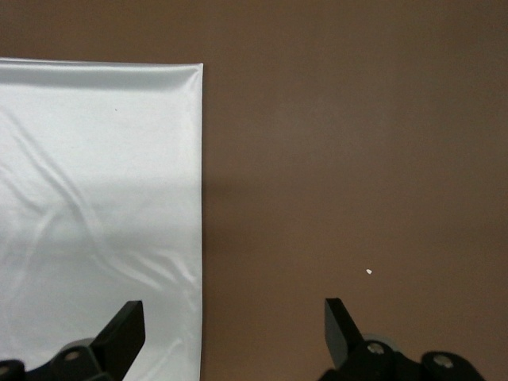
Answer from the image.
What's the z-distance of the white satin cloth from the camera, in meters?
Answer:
0.530
